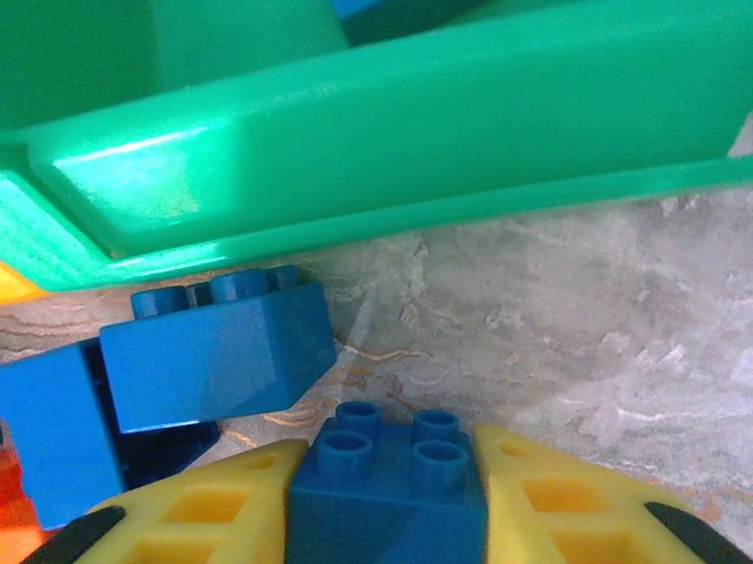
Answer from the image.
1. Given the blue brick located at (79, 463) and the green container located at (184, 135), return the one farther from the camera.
the blue brick
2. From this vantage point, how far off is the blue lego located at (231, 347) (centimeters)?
7.4 cm
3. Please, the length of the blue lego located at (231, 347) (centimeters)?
4.2 cm
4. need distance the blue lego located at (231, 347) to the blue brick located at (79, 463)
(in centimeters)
3.7 cm
